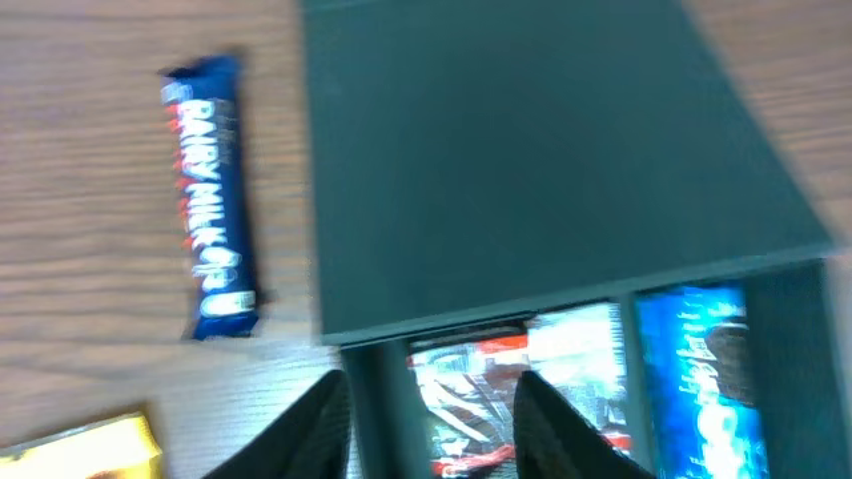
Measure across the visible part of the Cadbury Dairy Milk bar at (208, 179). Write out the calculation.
Physical span ≈ 14.7 cm
Edge pixels: (199, 61), (221, 335)
Apparent span = sqrt((221 - 199)^2 + (335 - 61)^2) = 275 px
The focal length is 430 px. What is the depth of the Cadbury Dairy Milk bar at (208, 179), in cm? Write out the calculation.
Depth = focal length * physical span / apparent span = 430 * 14.7 / 275 = 23.0 cm
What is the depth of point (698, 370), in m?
0.199
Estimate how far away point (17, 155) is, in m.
0.233
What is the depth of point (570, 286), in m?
0.161
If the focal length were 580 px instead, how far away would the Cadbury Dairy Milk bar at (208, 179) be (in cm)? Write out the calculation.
Depth = focal length * physical span / apparent span = 580 * 14.7 / 275 = 31.0 cm
